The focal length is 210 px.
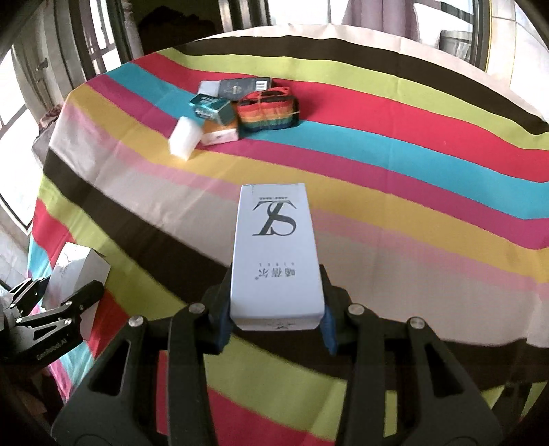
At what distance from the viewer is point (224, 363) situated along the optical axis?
0.365 feet

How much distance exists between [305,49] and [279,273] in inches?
13.22

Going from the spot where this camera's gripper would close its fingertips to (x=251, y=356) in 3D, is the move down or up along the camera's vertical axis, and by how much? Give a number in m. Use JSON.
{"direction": "down", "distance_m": 0.055}

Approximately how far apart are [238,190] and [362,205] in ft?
0.401

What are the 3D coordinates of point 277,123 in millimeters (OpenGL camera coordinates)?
(1, 125, -270)

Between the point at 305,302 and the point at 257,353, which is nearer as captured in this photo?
the point at 305,302

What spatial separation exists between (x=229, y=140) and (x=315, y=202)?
0.513 feet

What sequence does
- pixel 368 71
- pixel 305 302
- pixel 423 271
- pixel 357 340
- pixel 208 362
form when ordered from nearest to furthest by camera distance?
1. pixel 357 340
2. pixel 305 302
3. pixel 208 362
4. pixel 423 271
5. pixel 368 71

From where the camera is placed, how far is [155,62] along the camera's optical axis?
29.3 cm

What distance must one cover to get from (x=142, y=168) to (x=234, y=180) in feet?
0.533

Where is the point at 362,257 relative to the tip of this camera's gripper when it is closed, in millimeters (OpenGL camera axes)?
(65, 4, -22)

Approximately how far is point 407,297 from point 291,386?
0.101 meters

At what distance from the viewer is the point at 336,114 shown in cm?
27.4

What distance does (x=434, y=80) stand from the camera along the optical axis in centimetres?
20.0

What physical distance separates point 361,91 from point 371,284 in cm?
26.8

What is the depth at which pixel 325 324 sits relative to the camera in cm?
8.1

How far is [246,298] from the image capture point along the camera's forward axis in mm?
87

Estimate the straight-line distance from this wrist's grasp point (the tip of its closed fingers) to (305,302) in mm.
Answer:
46

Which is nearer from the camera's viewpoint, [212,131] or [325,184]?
[325,184]

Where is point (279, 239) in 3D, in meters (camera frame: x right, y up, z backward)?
(0.001, -0.012, -0.105)

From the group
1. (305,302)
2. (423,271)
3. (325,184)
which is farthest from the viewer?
(325,184)

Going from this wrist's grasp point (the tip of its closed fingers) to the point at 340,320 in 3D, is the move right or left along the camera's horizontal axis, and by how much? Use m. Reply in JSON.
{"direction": "right", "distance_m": 0.024}

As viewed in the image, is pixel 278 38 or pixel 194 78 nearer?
pixel 278 38

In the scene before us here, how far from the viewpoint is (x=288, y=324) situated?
88 mm

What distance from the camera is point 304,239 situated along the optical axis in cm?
10.5

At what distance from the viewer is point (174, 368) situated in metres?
0.045

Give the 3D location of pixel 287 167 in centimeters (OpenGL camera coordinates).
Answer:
(1.1, 5.3, -22.8)
